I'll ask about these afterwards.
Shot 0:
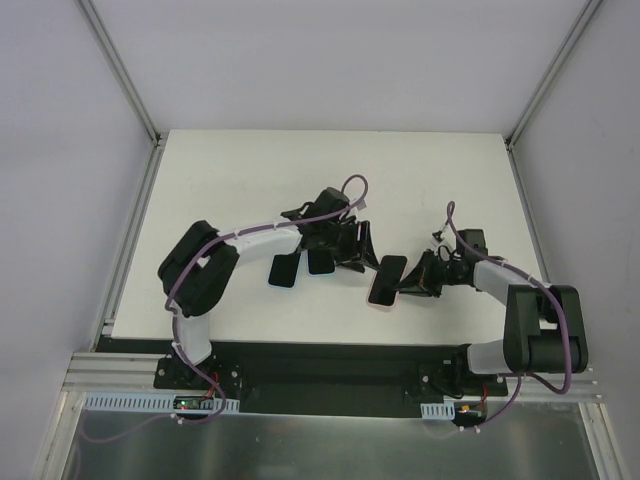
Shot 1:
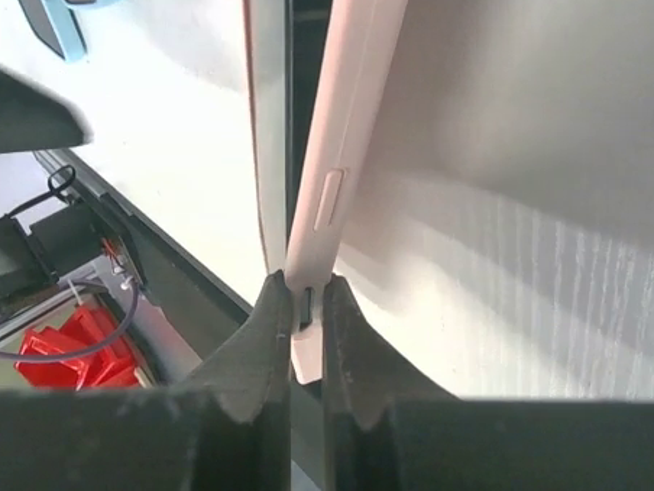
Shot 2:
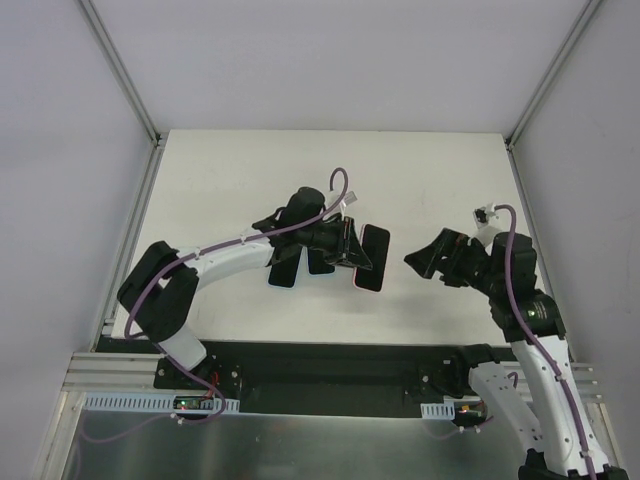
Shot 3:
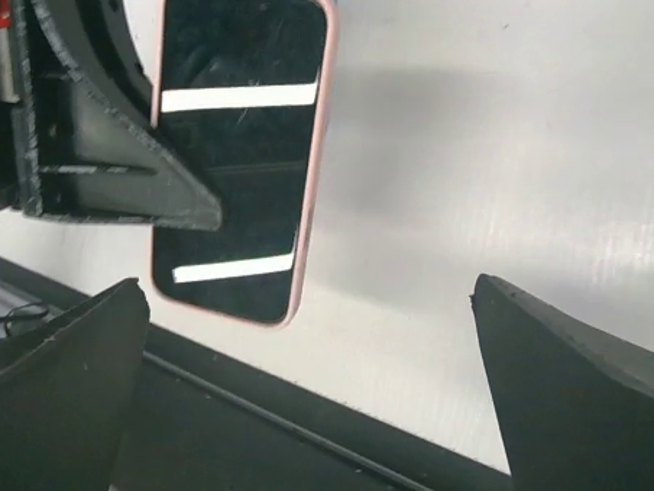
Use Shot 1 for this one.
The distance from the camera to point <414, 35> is 120 millimetres.
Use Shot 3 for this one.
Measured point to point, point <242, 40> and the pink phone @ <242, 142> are 41 millimetres apart.
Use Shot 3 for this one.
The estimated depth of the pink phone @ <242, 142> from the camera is 238 millimetres.
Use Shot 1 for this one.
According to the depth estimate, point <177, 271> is 435 millimetres from the camera.
